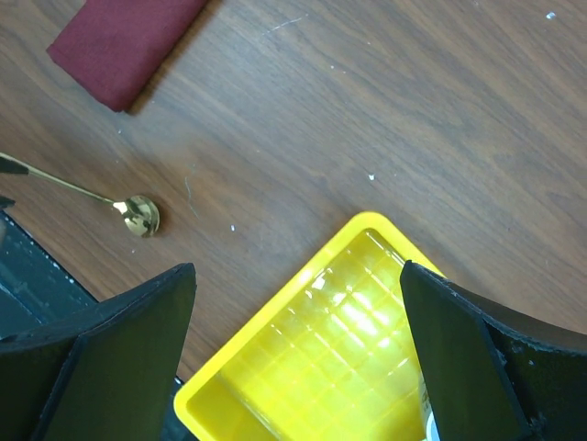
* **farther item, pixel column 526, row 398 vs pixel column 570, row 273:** pixel column 570, row 273
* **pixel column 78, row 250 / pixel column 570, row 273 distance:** 18.8 in
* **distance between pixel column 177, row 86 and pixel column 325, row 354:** 11.6 in
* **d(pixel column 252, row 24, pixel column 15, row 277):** 14.4 in
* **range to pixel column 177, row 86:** 13.6 in
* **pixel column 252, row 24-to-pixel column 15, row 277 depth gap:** 2.4 in
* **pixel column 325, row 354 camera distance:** 13.8 in
